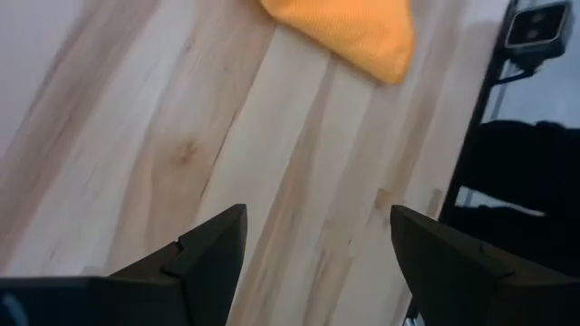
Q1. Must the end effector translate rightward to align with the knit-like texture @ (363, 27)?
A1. yes

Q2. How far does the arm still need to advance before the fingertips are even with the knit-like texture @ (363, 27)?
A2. 12.3 cm along the approach axis.

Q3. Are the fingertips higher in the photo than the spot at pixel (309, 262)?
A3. Yes.

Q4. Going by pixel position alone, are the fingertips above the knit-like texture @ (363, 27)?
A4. No.

